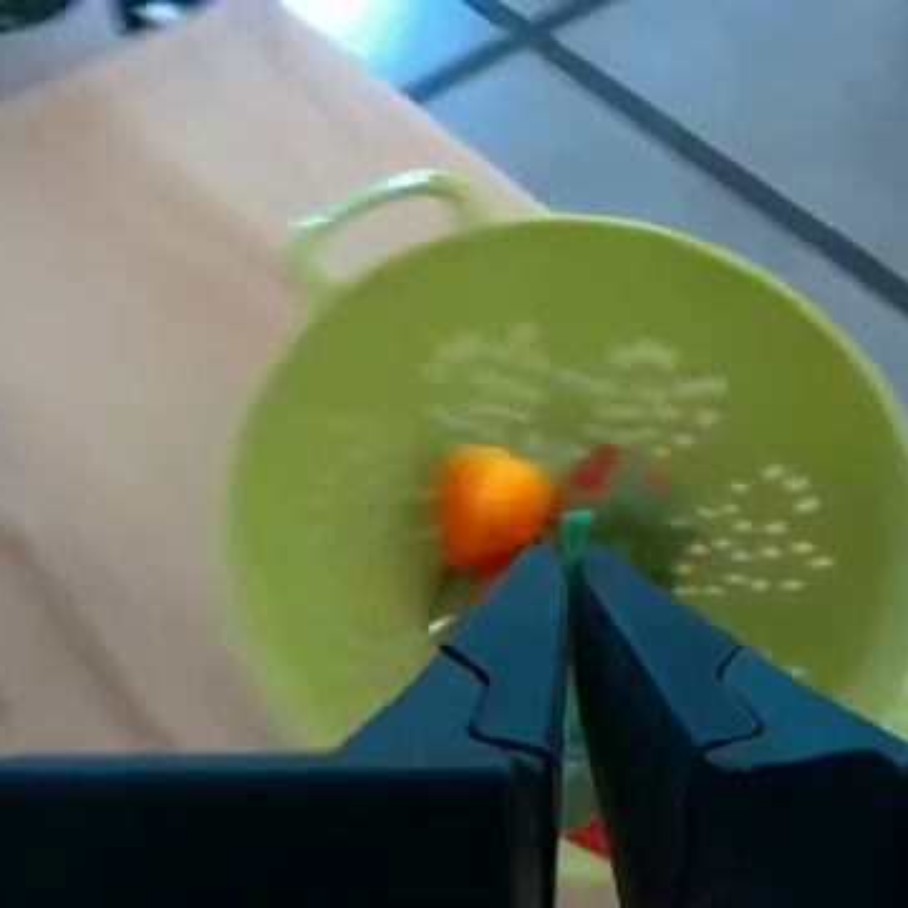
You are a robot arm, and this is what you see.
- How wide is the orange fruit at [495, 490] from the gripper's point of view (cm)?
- 3.0 cm
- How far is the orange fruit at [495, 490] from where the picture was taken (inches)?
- About 8.2 in.
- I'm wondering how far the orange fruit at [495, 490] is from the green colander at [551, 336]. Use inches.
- It comes to 1.9 in.
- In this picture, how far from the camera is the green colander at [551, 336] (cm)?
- Roughly 23.0 cm.
